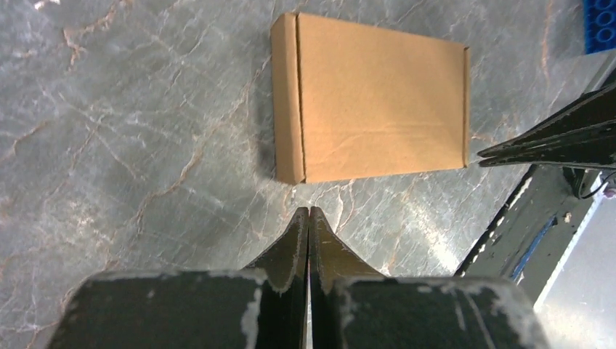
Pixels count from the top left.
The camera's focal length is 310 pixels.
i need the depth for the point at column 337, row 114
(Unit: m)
0.161
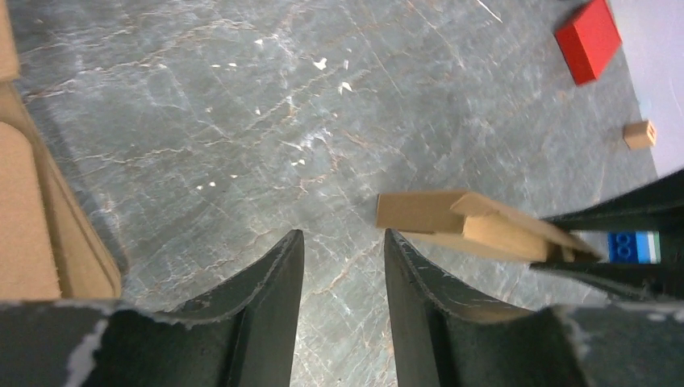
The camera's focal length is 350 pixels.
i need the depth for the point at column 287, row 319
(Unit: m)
0.100
